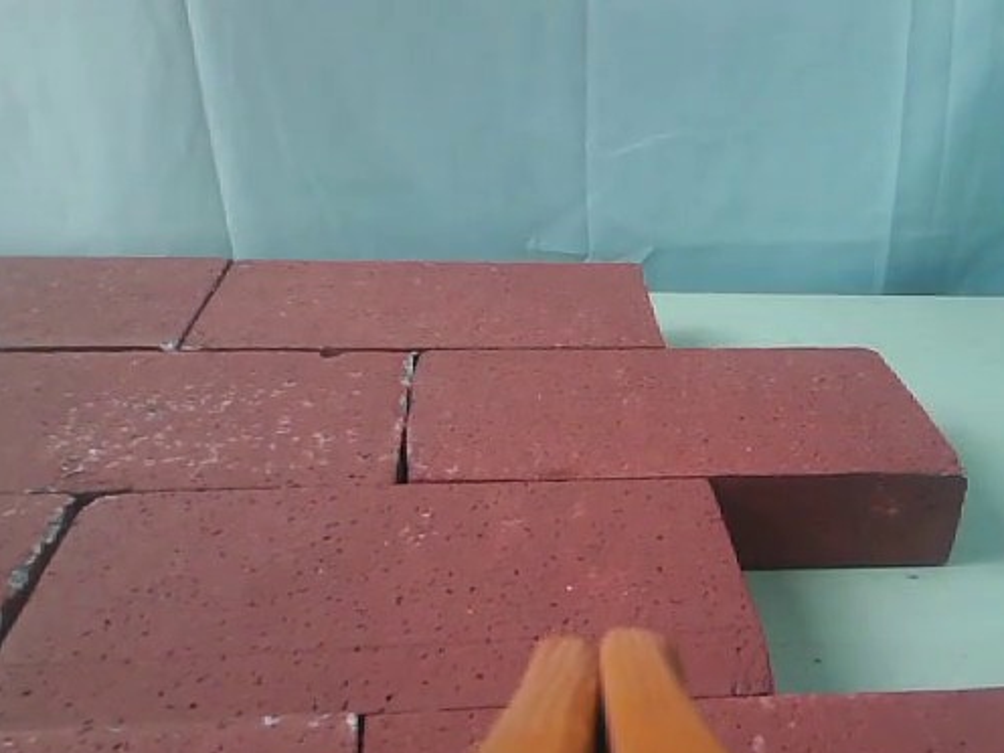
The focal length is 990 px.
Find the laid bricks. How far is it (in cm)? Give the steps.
Location: (371, 577)
Edge pixels: (22, 613), (744, 584)
Apparent size = √((744 - 22)² + (613 - 584)²) = 723 px
Real size ≈ 23.7 cm
Depth = focal length · real size / apparent size = 990 · 23.7 / 723 = 32.5 cm
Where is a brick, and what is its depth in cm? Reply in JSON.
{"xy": [673, 415], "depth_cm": 44.9}
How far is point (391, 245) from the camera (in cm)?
70.8
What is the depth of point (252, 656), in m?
0.310
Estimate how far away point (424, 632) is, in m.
0.323
